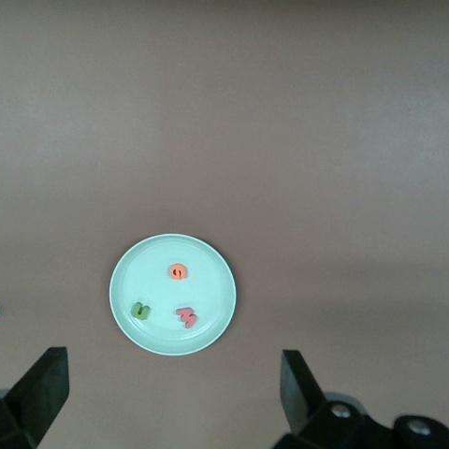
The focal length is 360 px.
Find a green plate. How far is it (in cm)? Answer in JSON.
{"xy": [152, 267], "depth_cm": 58.0}
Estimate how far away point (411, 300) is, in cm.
57.6
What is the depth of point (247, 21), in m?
0.529
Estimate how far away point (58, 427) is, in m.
0.633
